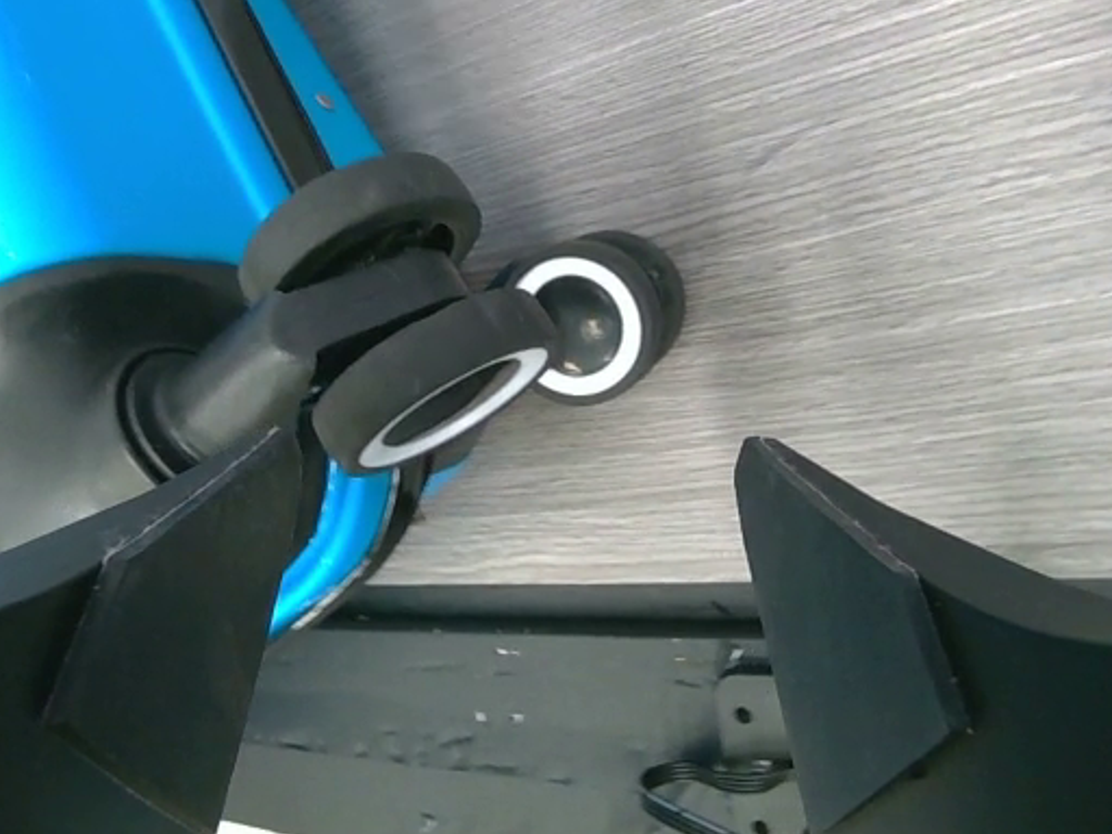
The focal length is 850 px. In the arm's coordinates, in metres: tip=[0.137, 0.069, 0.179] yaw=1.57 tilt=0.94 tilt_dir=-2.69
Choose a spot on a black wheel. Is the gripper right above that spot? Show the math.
Black wheel: pixel (368, 211)
Spot straight below the gripper: (770, 372)
Offset right in the image ≈ -0.037 m
Offset up in the image ≈ 0.043 m
Image right, in the arm's axes = (cos(yaw), sin(yaw)) = (cos(1.57), sin(1.57)) = (0.001, 1.000)
Image up, in the arm's axes = (-sin(yaw), cos(yaw)) = (-1.000, 0.001)
Move = offset right × image right + offset up × image up = -0.037 × (0.001, 1.000) + 0.043 × (-1.000, 0.001) = (-0.043, -0.037) m
Goal = tip + move = (0.137, 0.069) + (-0.043, -0.037) = (0.094, 0.032) m
Distance to move = √((-0.043)² + (-0.037)²) = 0.057 m
Lined up (within 0.02 m)? 0.057 ≥ 0.02, so no
